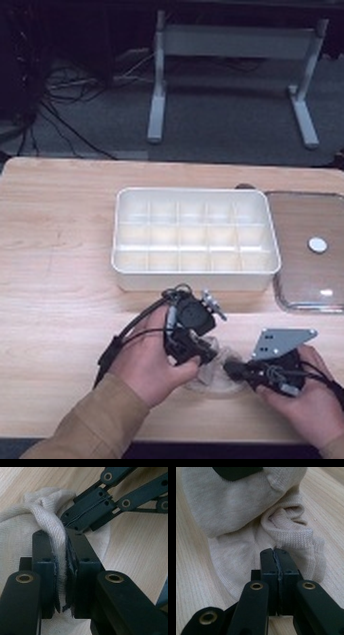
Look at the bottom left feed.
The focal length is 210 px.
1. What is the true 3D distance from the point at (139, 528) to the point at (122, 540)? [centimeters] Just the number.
2.1
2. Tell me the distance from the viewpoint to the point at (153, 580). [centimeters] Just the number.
19.7
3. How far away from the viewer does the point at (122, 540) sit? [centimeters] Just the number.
19.1
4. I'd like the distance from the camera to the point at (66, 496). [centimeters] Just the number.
14.7
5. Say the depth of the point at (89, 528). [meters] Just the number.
0.159
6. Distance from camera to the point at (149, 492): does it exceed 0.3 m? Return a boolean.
false
